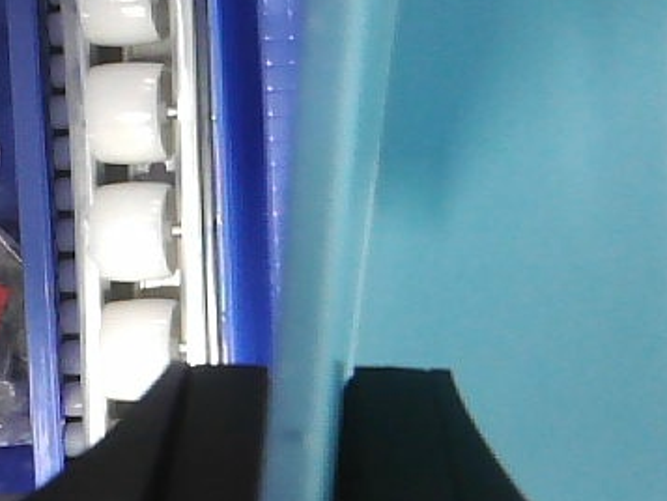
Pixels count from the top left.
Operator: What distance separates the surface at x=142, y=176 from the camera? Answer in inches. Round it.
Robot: Around 11in
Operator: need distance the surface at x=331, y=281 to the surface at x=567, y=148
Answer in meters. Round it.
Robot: Around 0.11m
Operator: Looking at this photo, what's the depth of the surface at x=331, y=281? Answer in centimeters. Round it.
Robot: Around 9cm
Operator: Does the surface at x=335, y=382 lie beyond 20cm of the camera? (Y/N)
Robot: N
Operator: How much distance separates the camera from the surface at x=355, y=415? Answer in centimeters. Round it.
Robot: Around 11cm
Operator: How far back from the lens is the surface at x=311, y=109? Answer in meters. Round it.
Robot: Around 0.09m
